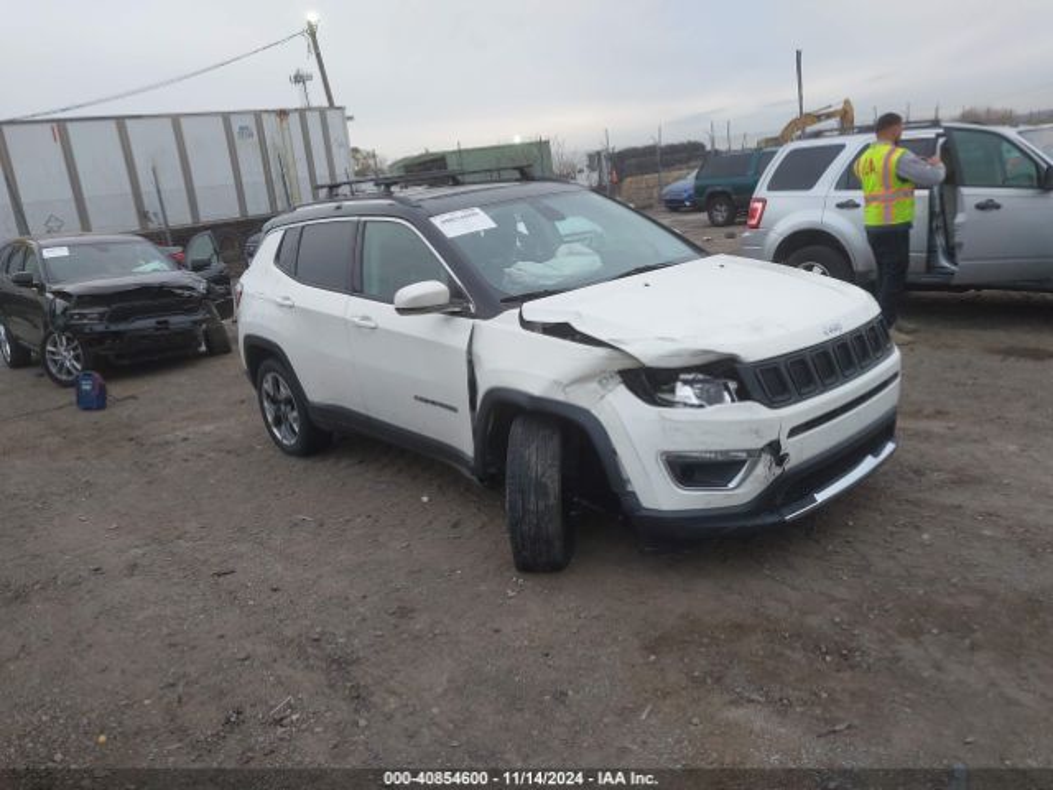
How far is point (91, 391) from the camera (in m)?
7.777
